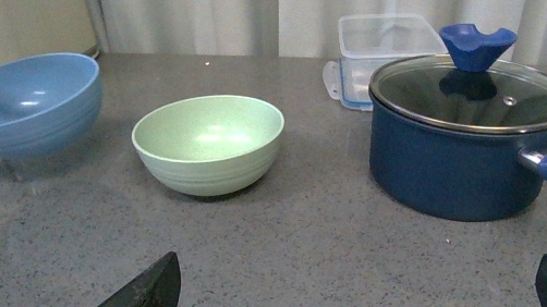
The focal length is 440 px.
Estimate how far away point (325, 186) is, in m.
0.406
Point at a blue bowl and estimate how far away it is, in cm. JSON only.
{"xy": [38, 101], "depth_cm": 45.5}
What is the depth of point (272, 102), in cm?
58.1
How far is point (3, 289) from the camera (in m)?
0.299
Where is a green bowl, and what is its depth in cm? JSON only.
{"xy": [208, 146], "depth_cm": 44.5}
